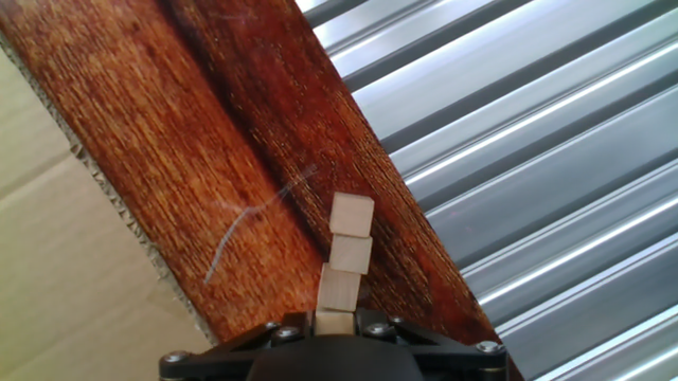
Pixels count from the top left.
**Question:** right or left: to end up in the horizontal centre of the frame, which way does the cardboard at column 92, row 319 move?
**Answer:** Right.

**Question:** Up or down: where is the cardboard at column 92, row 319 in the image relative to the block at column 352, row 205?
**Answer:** Down.

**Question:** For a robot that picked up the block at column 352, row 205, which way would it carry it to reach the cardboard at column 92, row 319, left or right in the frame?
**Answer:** Left.

